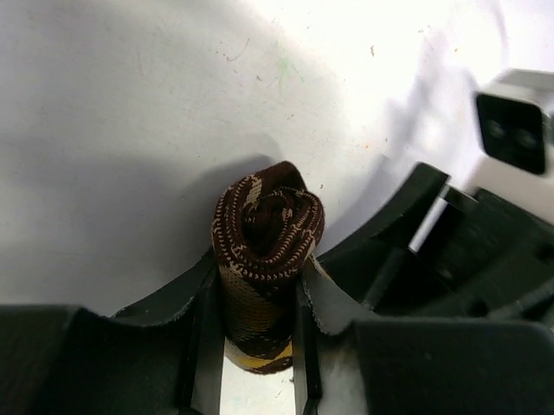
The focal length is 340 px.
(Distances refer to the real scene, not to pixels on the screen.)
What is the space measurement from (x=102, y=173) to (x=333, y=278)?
0.134 m

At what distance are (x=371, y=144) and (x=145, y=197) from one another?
146 millimetres

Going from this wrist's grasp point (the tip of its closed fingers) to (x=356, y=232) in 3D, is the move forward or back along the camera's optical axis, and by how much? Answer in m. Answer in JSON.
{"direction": "forward", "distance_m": 0.050}

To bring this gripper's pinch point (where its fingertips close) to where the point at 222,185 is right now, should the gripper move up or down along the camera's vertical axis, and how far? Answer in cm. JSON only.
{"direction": "up", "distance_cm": 2.8}

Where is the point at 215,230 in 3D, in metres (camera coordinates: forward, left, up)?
(0.114, 0.020, -0.007)

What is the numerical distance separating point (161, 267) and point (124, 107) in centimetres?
6.4

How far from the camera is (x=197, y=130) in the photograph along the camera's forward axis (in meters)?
0.124

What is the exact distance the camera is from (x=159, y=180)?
12.1cm

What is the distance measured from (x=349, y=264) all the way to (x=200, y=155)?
0.109 m

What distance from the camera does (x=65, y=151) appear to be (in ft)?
0.316

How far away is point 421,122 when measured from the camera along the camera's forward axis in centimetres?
25.0

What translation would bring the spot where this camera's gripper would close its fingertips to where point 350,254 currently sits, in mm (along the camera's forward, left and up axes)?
(41, -48, -8)

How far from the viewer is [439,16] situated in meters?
0.207

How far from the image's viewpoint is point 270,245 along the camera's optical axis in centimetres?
12.0

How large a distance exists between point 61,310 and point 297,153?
0.142 m

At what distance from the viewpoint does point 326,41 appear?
0.494 feet

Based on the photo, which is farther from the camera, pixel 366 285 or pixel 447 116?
pixel 447 116

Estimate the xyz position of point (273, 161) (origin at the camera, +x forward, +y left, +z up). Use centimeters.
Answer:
(15.7, 0.1, 2.3)

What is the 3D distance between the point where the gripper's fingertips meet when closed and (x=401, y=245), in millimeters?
96

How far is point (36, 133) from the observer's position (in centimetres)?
9.0

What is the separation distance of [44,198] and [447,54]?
0.256m

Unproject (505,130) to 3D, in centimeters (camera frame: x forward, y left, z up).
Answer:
(16.9, -11.6, 4.0)

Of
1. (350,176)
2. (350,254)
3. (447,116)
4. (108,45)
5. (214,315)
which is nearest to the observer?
(214,315)

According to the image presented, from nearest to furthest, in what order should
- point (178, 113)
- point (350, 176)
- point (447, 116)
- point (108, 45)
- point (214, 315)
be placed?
1. point (214, 315)
2. point (108, 45)
3. point (178, 113)
4. point (350, 176)
5. point (447, 116)

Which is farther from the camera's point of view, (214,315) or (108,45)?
(108,45)

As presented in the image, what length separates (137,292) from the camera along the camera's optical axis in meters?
0.134

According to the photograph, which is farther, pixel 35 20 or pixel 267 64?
pixel 267 64
